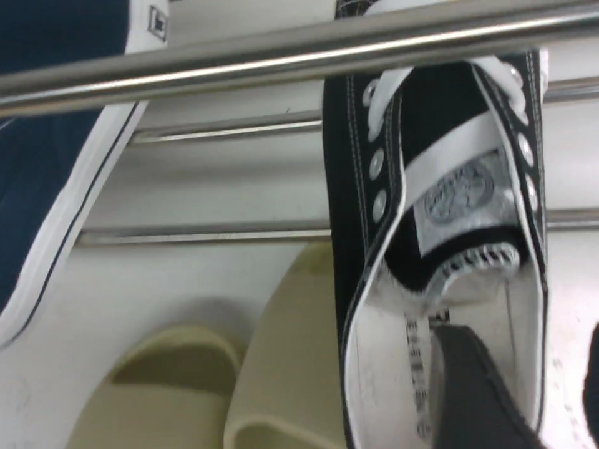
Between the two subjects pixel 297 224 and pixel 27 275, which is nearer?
pixel 27 275

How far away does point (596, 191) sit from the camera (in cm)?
28.7

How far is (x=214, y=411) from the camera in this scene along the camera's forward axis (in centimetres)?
29.0

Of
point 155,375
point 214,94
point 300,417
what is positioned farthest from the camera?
point 214,94

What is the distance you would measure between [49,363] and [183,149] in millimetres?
168

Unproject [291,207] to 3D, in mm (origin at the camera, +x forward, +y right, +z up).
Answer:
(334, -5, 10)

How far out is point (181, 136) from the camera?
375 mm

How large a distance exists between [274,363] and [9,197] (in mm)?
150

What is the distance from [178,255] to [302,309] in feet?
0.406

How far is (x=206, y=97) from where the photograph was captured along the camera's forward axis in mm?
373

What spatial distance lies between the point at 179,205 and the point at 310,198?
93mm

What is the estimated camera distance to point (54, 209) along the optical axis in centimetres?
27.0

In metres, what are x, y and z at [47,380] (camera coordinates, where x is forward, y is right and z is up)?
(0.374, -0.166, -0.103)

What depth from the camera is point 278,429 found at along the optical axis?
9.58 inches

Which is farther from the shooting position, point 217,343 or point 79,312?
point 79,312

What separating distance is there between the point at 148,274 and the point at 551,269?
0.784 feet

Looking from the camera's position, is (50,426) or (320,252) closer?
(320,252)

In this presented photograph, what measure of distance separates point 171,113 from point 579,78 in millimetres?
248

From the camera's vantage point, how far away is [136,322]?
36.0 centimetres

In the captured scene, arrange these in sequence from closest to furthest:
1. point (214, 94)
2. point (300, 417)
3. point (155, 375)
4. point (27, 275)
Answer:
point (300, 417) → point (27, 275) → point (155, 375) → point (214, 94)

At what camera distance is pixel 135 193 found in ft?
1.256

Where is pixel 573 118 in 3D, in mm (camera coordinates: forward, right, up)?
(298, 144, 56)

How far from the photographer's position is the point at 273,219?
33.8cm
